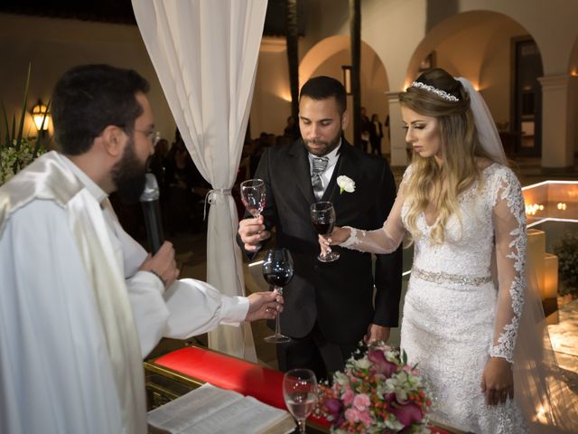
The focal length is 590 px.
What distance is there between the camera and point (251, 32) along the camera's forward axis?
346cm

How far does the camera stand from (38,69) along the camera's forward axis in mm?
13359

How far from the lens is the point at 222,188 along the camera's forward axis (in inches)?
140

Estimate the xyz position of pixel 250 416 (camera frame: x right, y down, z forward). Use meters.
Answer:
(-0.13, 0.65, 1.95)

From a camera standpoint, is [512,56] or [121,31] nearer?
[121,31]

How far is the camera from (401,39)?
16.9 m

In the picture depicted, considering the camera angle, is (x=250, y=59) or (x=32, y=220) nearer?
(x=32, y=220)

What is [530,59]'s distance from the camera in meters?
20.3

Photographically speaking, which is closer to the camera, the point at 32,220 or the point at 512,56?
the point at 32,220

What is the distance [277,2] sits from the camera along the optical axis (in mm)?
17625

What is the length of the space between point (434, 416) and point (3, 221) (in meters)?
1.88

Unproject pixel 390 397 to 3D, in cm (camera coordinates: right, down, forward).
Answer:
(26, 45, 150)

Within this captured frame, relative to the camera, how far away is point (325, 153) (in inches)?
114

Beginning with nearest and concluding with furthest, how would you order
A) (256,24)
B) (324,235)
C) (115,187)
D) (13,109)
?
(115,187) < (324,235) < (256,24) < (13,109)

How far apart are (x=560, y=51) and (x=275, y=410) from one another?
14.9 metres

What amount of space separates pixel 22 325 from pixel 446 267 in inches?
67.6

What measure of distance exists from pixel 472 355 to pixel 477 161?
819mm

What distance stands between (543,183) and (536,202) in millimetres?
359

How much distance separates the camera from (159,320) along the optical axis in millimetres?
1776

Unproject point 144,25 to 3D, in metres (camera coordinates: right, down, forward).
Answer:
(-0.81, -1.08, 3.35)

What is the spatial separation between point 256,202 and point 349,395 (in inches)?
52.4

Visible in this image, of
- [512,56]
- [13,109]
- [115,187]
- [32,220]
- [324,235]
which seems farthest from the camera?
[512,56]

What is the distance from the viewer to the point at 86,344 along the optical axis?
5.08 feet
